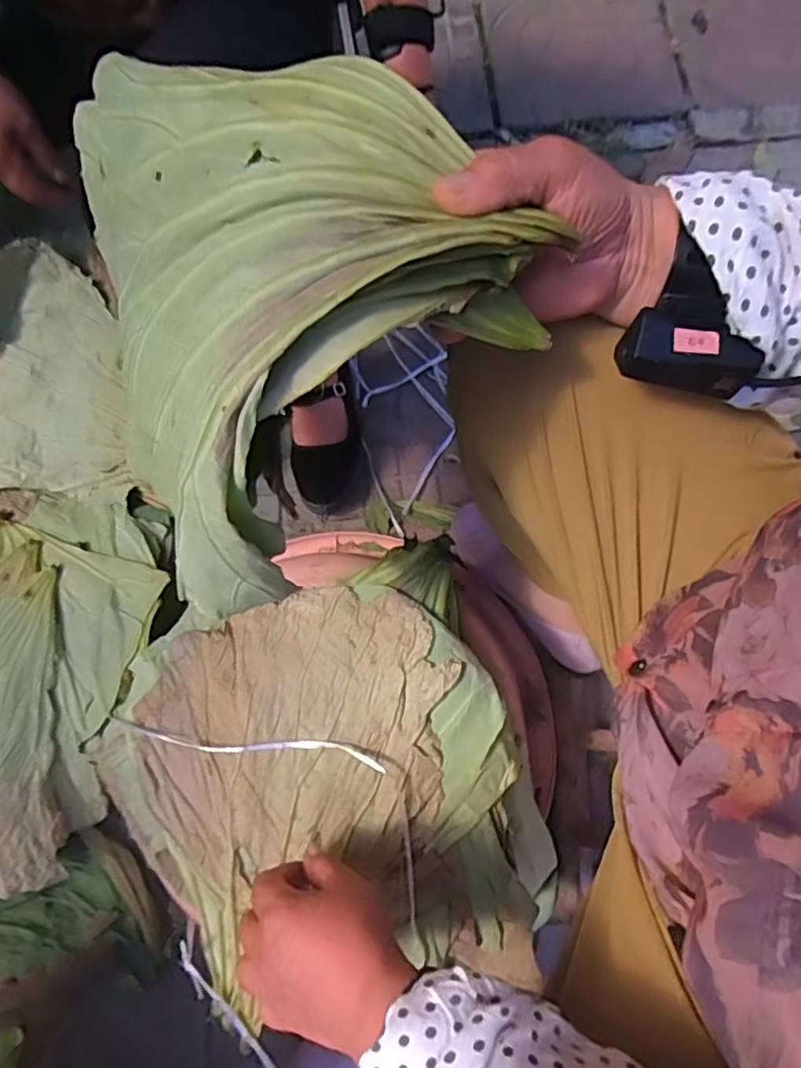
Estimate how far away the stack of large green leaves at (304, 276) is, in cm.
33.3
